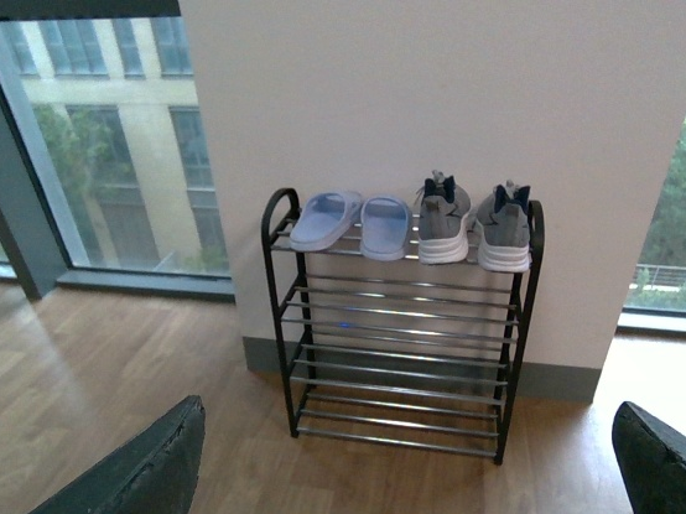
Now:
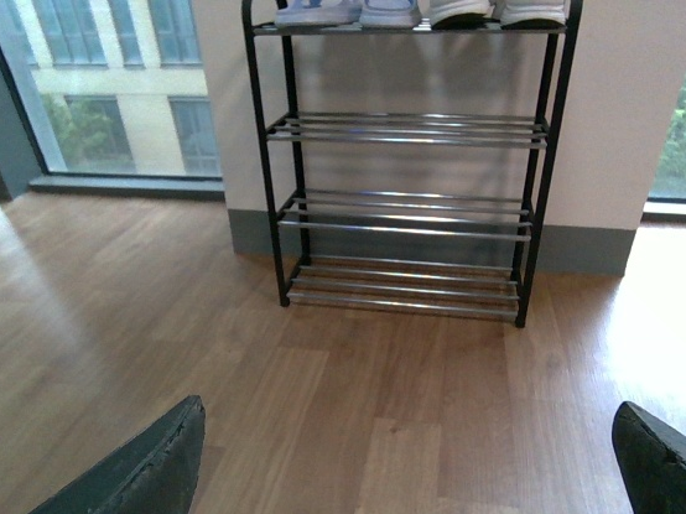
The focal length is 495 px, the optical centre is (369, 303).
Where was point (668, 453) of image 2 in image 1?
on the gripper
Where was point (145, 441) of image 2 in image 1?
on the gripper
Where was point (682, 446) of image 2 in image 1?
on the gripper
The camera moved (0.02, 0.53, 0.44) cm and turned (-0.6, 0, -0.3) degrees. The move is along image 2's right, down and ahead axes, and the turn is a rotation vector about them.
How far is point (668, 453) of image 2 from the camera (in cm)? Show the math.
In image 1: it moves with the camera, so can't triangulate
Depth: about 8.2 cm
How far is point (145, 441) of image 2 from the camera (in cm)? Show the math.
In image 1: it moves with the camera, so can't triangulate
Depth: about 8.1 cm
